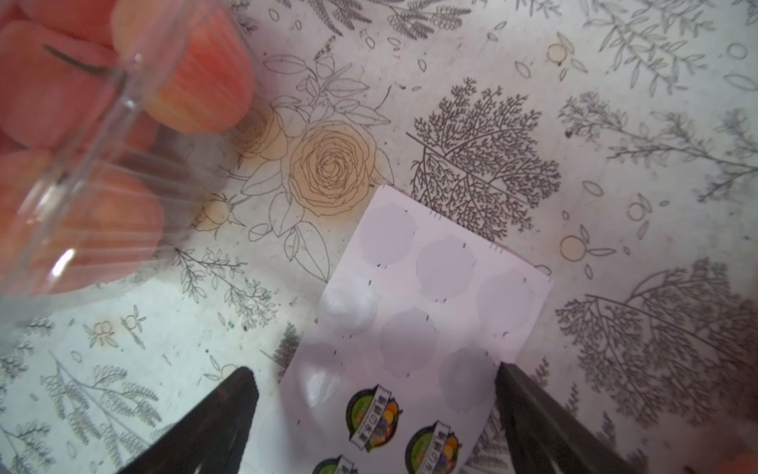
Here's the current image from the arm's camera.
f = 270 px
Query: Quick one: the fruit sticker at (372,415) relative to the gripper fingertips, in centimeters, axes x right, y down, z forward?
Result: [-0.1, 1.6, 0.8]
